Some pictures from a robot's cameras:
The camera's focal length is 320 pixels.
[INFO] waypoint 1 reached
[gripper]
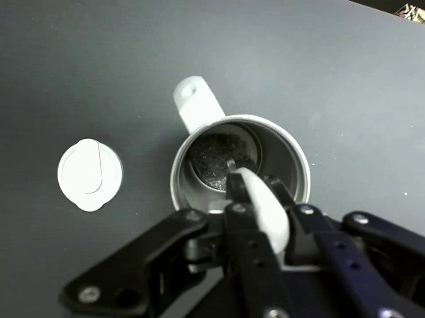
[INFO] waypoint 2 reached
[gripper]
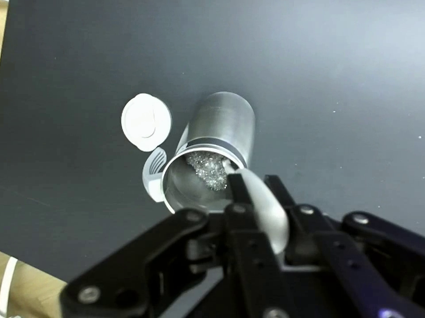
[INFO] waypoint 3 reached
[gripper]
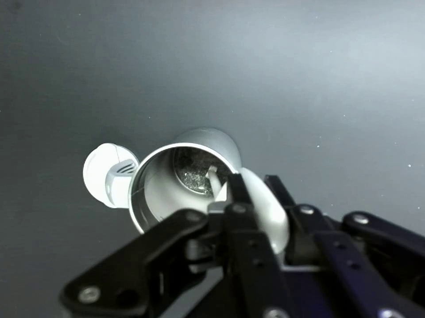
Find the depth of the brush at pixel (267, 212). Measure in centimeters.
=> The camera is 13.3 centimeters from the brush at pixel (267, 212).
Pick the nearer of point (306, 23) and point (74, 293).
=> Point (74, 293) is the nearer one.
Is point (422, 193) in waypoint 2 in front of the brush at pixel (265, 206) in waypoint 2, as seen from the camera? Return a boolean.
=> False
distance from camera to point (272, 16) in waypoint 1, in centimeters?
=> It's about 43.4 centimeters away.
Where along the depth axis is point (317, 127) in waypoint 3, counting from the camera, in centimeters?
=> Approximately 45.4 centimeters.
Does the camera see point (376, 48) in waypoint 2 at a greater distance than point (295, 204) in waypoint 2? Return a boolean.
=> True
